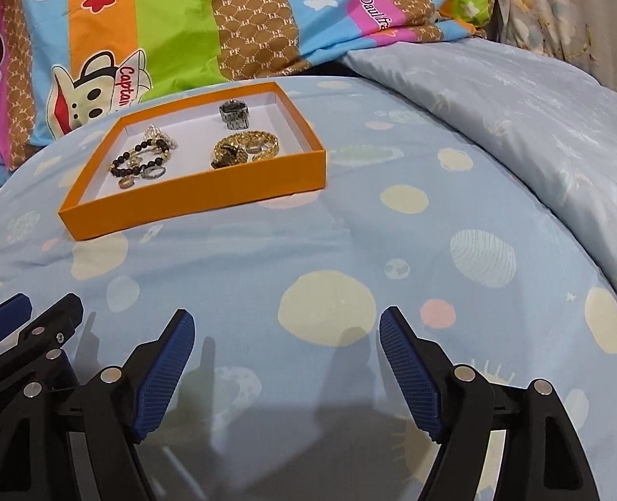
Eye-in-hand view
> which one closer to camera, the spot at [64, 166] or the spot at [472, 178]?
A) the spot at [64, 166]
B) the spot at [472, 178]
B) the spot at [472, 178]
> What depth would a depth sensor at the camera report for the spot at [262, 355]?
A) 36.3cm
B) 13.4cm
C) 22.0cm
B) 13.4cm
> Next: depth of the spot at [226, 18] minus depth of the spot at [155, 471].
A) 15.5cm
B) 31.5cm
B) 31.5cm
> What's the distance between the spot at [64, 166] and the spot at [472, 178]?
A) 23.7cm
B) 46.4cm
B) 46.4cm
> How far does the camera sit from the spot at [456, 32]?
A) 54.8cm
B) 32.4cm
A) 54.8cm
> From this vantage point, how far off is the spot at [445, 26]?
A) 53.3cm
B) 30.5cm
A) 53.3cm
> Kindly provide the distance between the spot at [155, 471] and the spot at [456, 32].
A) 91.6cm
B) 48.7cm
C) 25.9cm
D) 172.3cm
A) 91.6cm
